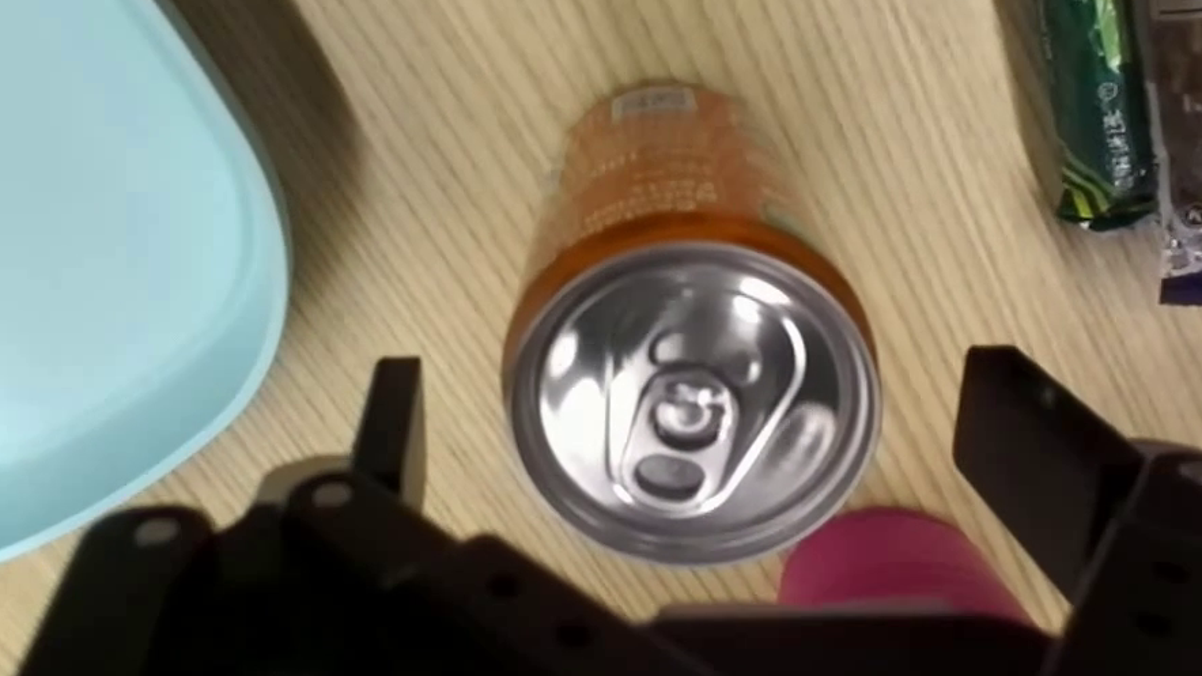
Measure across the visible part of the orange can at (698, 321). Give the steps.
Physical size ≈ 5.5 cm
Edge pixels: (514, 433), (818, 249)
Apparent size = √((818 − 514)² + (433 − 249)²) = 355 px
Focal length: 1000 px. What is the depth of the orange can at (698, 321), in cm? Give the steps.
Distance from the camera = focal length × physical size ÷ apparent size = 1000 × 5.5 ÷ 355 = 15.5 cm
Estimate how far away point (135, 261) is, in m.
0.26
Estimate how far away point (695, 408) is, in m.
0.15
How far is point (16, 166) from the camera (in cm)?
25.2
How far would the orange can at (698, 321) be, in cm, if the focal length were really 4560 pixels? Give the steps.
Distance from the camera = focal length × physical size ÷ apparent size = 4560 × 5.5 ÷ 355 = 70.6 cm
